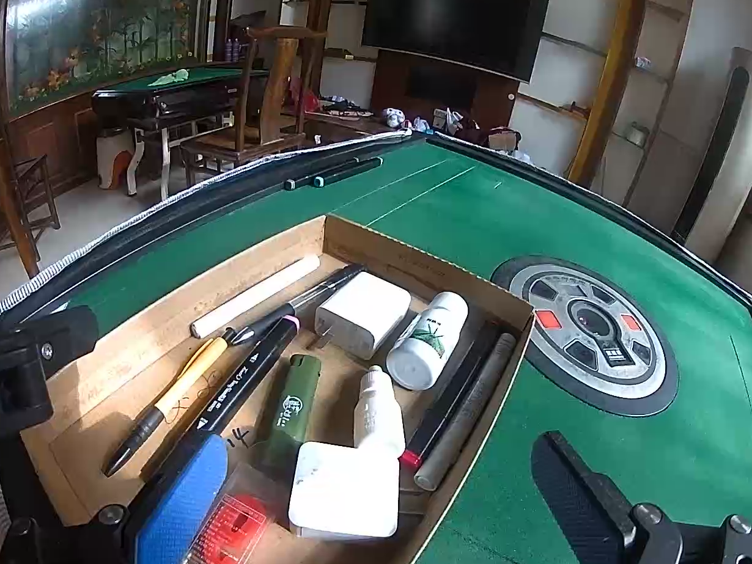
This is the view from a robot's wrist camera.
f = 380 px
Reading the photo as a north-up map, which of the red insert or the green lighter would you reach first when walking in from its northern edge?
The green lighter
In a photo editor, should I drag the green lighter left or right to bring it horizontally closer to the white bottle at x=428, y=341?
Right
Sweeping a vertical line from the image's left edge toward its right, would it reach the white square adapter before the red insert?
No
